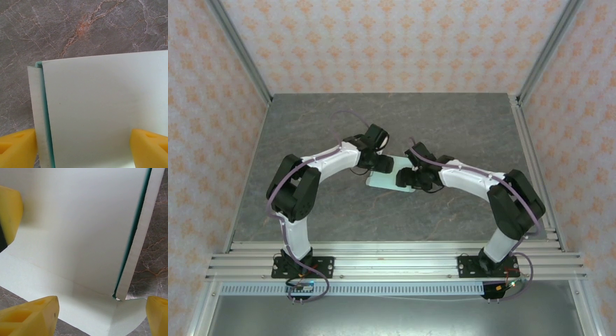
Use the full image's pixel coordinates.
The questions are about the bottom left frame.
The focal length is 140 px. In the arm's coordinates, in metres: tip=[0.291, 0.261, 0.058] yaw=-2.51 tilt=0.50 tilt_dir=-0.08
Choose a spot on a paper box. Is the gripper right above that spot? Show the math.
Paper box: at (76, 227)
Where the gripper would land: (102, 302)
Offset right in the picture ≈ -0.019 m
Offset up in the picture ≈ 0.050 m
Picture right, in the arm's axes = (cos(yaw), sin(yaw)) = (cos(-2.51), sin(-2.51)) = (-0.807, -0.590)
Picture up, in the arm's axes = (-sin(yaw), cos(yaw)) = (0.590, -0.807)
Move = offset right * picture right + offset up * picture up = -0.019 * (-0.807, -0.590) + 0.050 * (0.590, -0.807) = (0.045, -0.029) m
Target = tip + move = (0.291, 0.261) + (0.045, -0.029) = (0.336, 0.232) m
Distance to move = sqrt(0.045^2 + (-0.029)^2) = 0.054 m
Lined up (within 0.02 m)? 0.054 >= 0.02, so no
